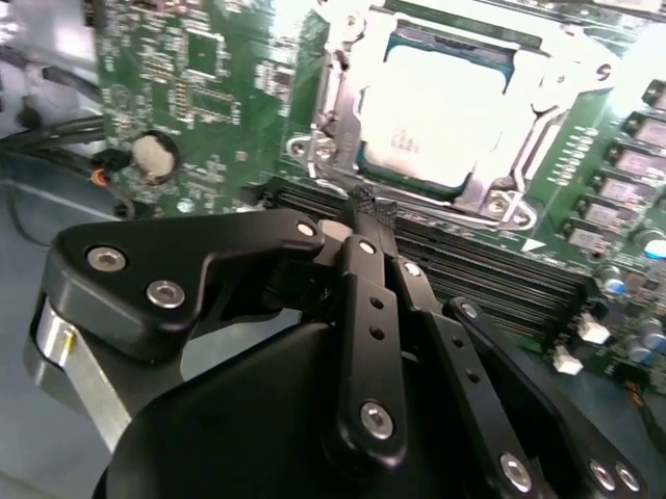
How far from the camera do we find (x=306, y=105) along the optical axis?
161mm

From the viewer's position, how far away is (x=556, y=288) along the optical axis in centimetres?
17.0

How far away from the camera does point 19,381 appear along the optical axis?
0.138m

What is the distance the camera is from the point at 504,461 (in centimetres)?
6.5

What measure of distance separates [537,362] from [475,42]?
0.142 metres

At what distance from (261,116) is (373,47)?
5.4 centimetres

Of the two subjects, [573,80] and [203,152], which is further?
[203,152]

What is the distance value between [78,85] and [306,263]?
0.174 metres

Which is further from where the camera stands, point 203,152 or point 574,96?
point 203,152

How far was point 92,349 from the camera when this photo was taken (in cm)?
6.7

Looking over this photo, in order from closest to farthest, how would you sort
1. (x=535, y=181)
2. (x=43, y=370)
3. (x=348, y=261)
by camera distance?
(x=43, y=370), (x=348, y=261), (x=535, y=181)

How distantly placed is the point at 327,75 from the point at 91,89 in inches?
5.11

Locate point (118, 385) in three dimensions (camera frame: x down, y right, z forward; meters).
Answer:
(0.022, -0.033, 0.064)

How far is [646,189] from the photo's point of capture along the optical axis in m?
0.142

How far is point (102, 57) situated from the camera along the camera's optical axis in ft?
0.576

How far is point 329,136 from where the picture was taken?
0.159 metres

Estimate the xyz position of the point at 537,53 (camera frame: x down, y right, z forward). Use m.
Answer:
(-0.060, 0.064, 0.127)
